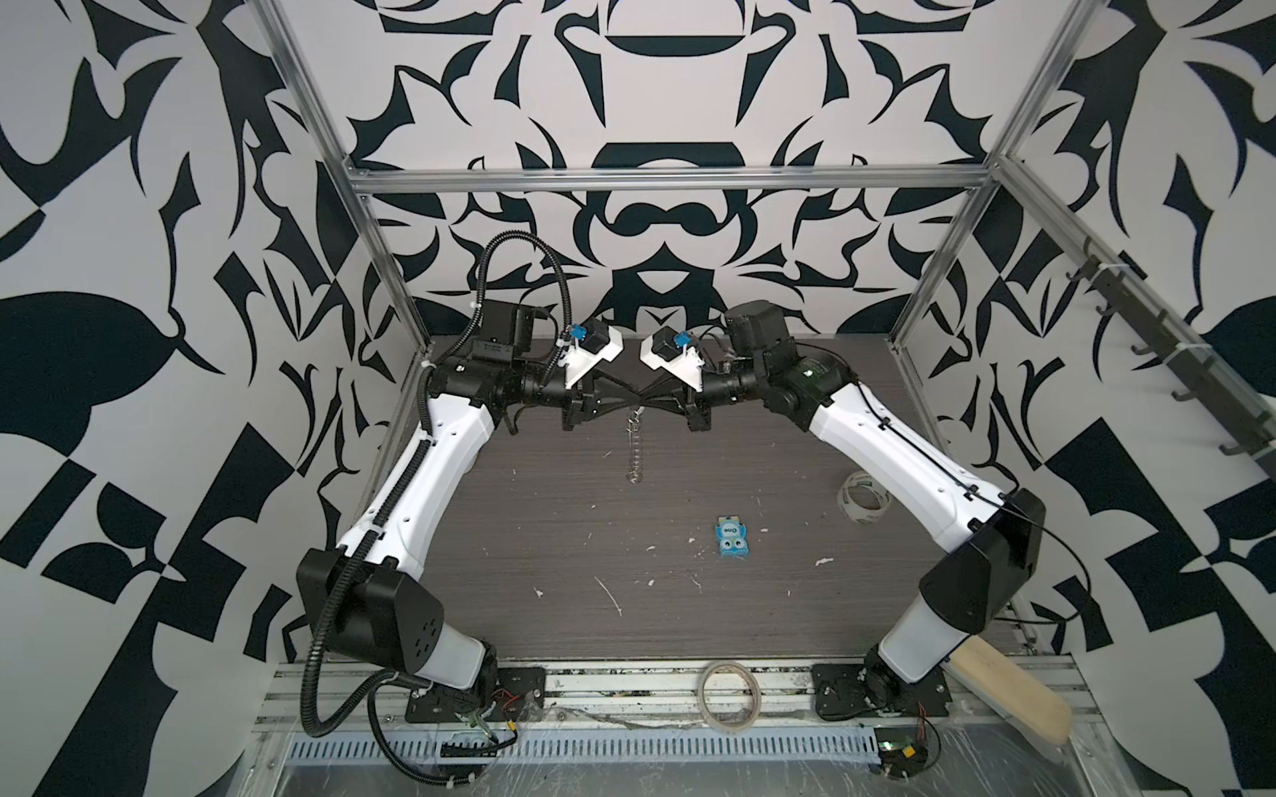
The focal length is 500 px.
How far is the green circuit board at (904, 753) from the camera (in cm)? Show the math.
Real size ≈ 7.2 cm
Endpoints: (877, 753), (930, 753)
Size in the image = 930 - 877 = 53 px
Distance from the camera = focal length · real size / size in the image = 500 · 7.2 / 53 = 67.9 cm
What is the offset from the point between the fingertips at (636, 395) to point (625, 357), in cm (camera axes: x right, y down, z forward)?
-1.2, -4.7, -8.5
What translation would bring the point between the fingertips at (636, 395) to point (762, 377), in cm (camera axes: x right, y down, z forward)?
15.0, -2.2, -10.2
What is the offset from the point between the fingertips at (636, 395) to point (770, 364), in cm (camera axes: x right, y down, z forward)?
15.8, -3.7, -10.5
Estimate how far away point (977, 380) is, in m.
0.997
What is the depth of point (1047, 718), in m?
0.711
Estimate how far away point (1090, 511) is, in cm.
74.8
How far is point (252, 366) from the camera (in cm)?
73.6
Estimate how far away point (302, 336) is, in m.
0.840
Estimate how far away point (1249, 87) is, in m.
0.559
